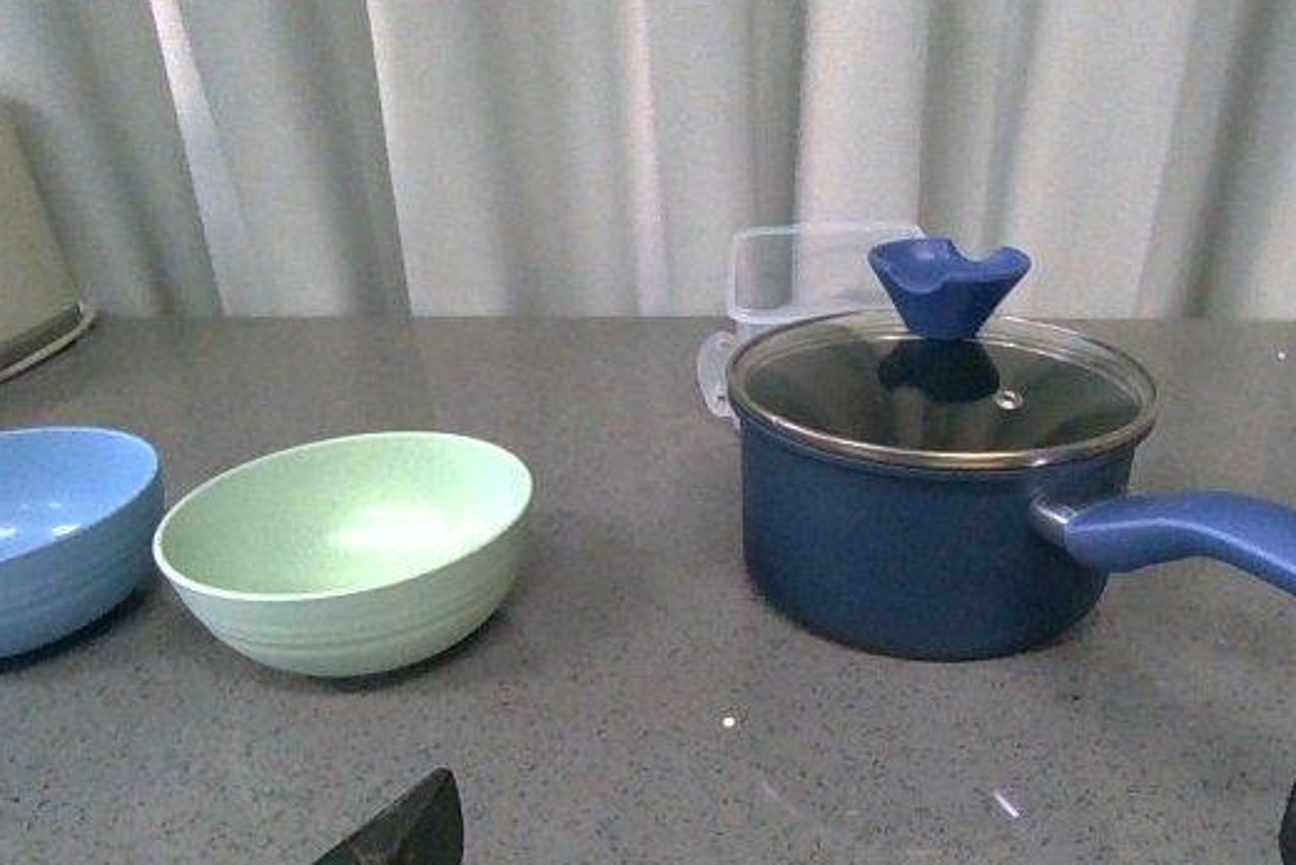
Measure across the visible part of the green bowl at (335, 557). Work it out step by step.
Real size ≈ 11.9 cm
Edge pixels: (170, 582), (525, 531)
Size in pixels = √((525 − 170)² + (582 − 531)²) = 359 px
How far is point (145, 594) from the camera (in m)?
0.429
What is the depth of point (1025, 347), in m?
0.416
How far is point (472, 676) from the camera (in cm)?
37.8
